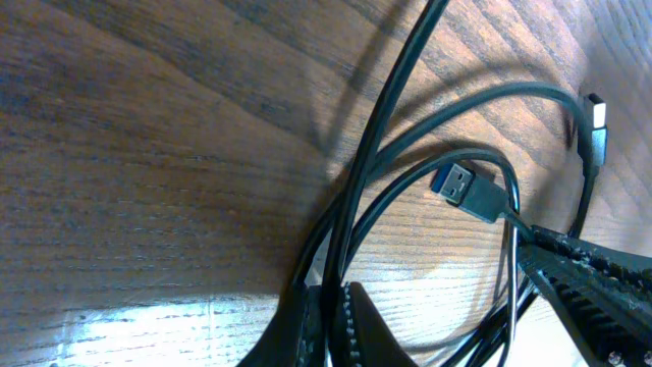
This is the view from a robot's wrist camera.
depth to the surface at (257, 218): 0.08 m.
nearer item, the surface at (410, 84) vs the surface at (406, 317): The surface at (410, 84).
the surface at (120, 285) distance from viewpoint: 0.07 m.
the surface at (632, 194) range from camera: 0.26 m.
